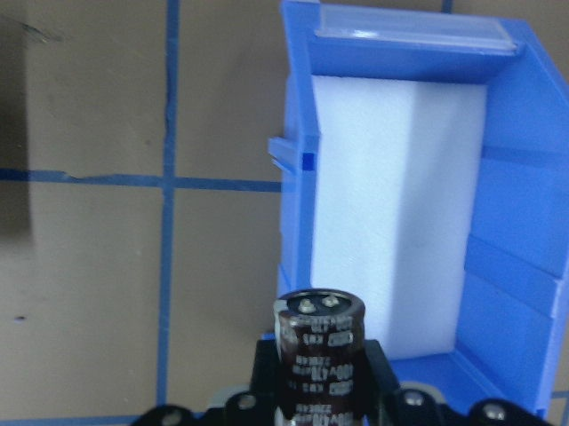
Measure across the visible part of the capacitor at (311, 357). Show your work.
Physical size ≈ 2.7 cm
Endpoints: (279, 357), (364, 357)
Size in the image = 364 − 279 = 85 px
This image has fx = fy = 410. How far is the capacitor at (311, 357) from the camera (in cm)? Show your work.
Depth = focal length × physical size ÷ size in the image = 410 × 2.7 ÷ 85 = 13.0 cm
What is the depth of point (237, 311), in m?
0.39
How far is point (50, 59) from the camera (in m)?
0.32
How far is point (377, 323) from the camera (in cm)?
40.6
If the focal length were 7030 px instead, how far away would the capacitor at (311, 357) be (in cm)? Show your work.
Depth = focal length × physical size ÷ size in the image = 7030 × 2.7 ÷ 85 = 223.3 cm
